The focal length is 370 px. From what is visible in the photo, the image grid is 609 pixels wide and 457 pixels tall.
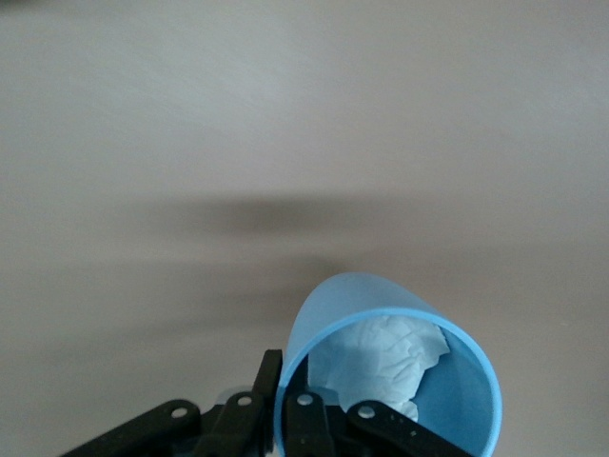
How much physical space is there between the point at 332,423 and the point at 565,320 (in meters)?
0.35

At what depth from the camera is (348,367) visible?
6.82 inches

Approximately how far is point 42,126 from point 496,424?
12.55 inches

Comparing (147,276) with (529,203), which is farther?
(529,203)

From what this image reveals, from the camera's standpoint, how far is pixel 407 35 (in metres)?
0.28

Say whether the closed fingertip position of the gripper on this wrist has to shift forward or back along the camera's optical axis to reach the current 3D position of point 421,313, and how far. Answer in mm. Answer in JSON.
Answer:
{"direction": "back", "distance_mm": 26}

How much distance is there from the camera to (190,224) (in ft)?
0.95

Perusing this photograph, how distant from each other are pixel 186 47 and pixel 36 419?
0.33 metres

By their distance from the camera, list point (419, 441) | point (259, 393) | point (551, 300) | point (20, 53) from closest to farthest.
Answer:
point (419, 441) → point (259, 393) → point (20, 53) → point (551, 300)

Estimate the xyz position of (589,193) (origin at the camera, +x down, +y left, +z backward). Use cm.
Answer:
(-3.5, -25.7, -33.4)

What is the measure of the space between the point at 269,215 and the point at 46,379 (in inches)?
9.01

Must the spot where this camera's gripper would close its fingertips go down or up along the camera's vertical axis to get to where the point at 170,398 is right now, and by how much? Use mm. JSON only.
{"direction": "down", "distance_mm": 83}

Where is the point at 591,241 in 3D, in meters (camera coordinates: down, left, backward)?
(0.008, -0.269, -0.346)

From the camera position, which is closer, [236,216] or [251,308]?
[236,216]

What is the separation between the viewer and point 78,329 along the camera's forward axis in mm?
295

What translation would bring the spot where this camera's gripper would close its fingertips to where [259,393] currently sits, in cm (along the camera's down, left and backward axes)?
(-0.8, 0.6, 4.1)

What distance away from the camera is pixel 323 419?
10.7cm

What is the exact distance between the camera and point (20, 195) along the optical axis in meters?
0.27

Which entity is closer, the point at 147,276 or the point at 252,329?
the point at 147,276

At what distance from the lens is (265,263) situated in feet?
1.00

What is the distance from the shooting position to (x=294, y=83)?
0.28m

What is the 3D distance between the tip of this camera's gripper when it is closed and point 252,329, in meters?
0.16

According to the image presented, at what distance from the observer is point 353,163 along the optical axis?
29.6cm

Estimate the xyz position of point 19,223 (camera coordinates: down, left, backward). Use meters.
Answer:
(-0.007, 0.213, -0.270)

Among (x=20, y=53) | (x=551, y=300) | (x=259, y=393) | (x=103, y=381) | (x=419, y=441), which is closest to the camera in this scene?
(x=419, y=441)

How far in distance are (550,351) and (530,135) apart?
0.22 metres

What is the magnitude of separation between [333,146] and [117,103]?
16.0 centimetres
